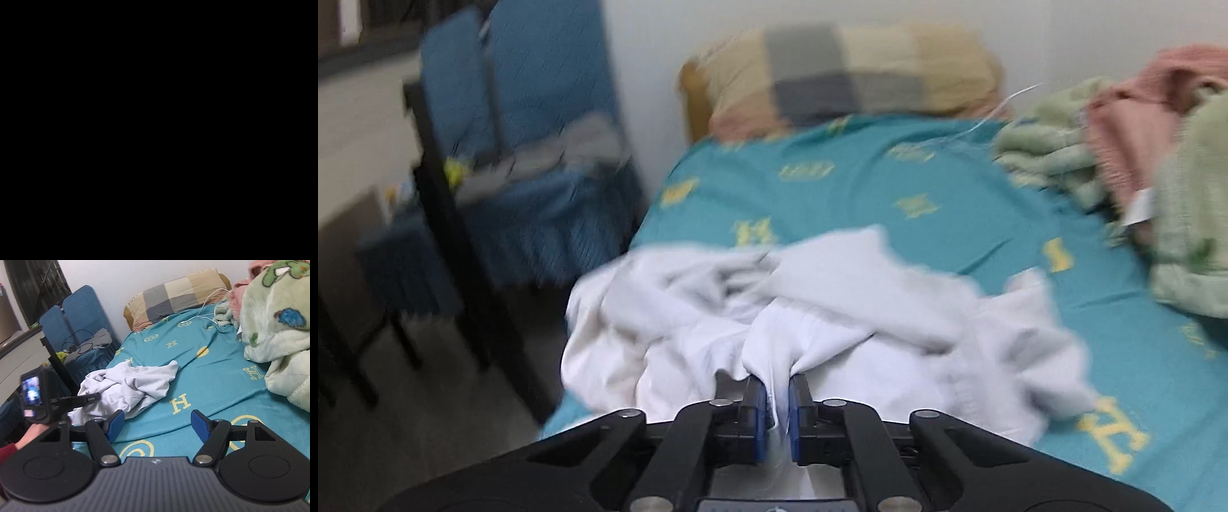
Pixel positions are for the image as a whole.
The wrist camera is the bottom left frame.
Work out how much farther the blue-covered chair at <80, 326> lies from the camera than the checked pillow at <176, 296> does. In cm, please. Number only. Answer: 38.9
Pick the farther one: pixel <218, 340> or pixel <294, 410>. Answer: pixel <218, 340>
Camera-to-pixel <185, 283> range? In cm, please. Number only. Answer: 90.9
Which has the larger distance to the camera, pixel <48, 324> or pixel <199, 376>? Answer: pixel <48, 324>
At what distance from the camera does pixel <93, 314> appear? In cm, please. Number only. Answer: 125.8
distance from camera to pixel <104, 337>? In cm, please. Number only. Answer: 119.3
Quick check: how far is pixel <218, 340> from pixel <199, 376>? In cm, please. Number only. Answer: 22.0
